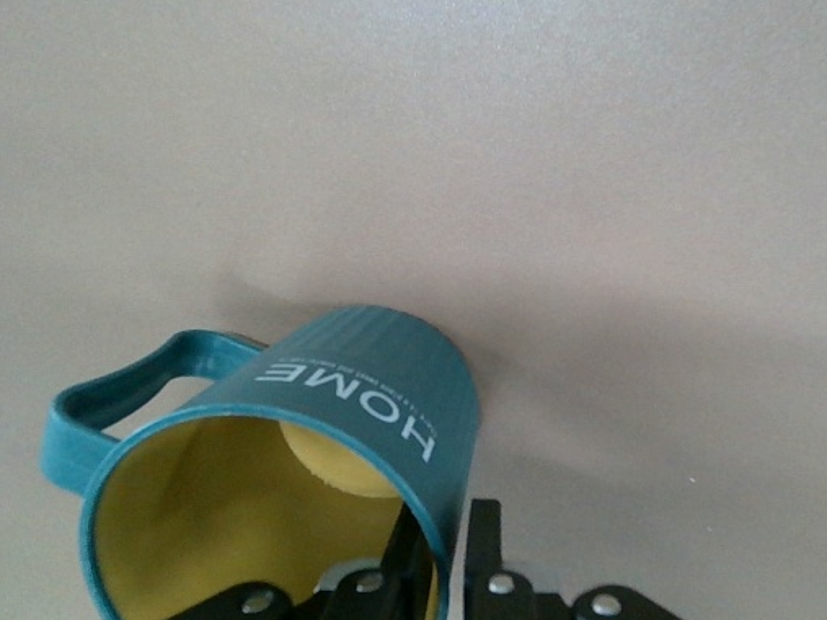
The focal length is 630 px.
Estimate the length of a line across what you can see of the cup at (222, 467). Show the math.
True span ≈ 9.9 cm
Opposite edges: (45, 438), (461, 507)
Apparent span = √((461 - 45)² + (507 - 438)²) = 422 px
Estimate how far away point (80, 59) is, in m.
0.213
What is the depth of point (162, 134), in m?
0.218
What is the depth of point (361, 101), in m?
0.211
